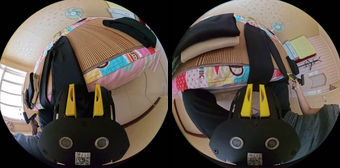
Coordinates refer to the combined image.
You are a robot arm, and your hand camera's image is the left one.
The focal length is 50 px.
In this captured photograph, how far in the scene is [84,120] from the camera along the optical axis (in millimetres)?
47

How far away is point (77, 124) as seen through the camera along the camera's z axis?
0.142ft

